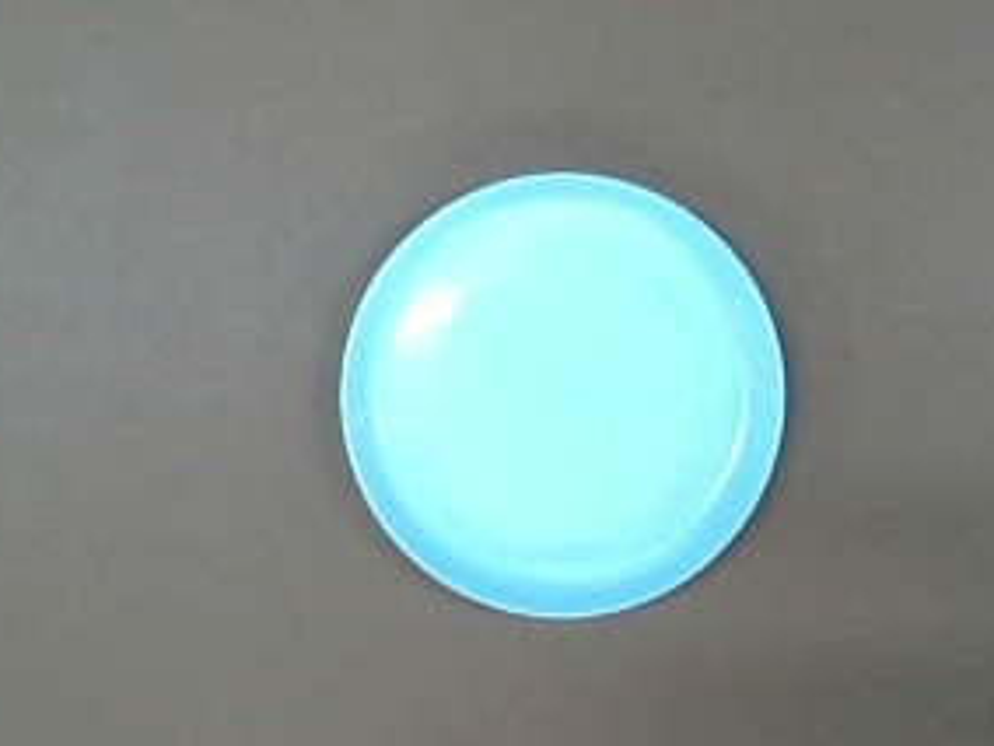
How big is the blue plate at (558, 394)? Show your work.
Physical size ≈ 18.7 cm
Opposite edges: (406, 553), (720, 238)
Apparent size = √((720 − 406)² + (553 − 238)²) = 445 px
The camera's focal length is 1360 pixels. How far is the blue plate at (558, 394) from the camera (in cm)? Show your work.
Distance = focal length × physical size / apparent size = 1360 × 18.7 / 445 = 57.2 cm
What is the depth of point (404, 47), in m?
0.574
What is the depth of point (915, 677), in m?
0.599
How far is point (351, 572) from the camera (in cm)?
59.3
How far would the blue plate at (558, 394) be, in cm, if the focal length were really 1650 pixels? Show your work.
Distance = focal length × physical size / apparent size = 1650 × 18.7 / 445 = 69.3 cm
